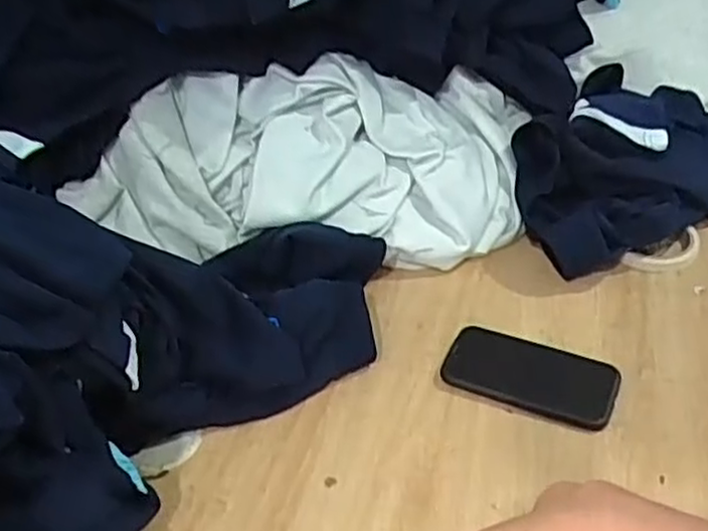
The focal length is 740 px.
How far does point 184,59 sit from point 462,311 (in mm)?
419

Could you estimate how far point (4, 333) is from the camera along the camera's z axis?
19.35 inches

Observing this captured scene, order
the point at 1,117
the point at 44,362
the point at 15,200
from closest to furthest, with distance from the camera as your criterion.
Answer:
the point at 44,362
the point at 15,200
the point at 1,117

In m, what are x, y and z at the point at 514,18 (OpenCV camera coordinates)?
(0.209, -0.322, 0.971)

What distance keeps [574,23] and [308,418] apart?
0.622 meters

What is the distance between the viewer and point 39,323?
0.525 meters

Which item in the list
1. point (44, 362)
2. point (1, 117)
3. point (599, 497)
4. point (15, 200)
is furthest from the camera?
point (1, 117)

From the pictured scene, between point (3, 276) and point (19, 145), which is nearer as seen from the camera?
point (3, 276)

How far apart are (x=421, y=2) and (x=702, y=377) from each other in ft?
1.623

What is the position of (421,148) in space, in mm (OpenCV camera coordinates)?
(77, -133, 845)

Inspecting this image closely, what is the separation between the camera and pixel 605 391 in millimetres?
670

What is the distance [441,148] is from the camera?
849 mm

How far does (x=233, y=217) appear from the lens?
811 mm

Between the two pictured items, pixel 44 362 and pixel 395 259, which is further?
pixel 395 259

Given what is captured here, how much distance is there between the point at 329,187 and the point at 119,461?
0.371 meters

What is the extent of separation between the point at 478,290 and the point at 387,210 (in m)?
0.131

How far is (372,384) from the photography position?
70.2cm

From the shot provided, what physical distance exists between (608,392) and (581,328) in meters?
0.087

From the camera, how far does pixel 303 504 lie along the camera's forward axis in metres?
0.612

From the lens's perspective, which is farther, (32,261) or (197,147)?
(197,147)

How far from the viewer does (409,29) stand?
0.848 metres

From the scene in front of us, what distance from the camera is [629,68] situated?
0.956 m

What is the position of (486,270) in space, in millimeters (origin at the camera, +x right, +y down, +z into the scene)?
(145, 5, 817)
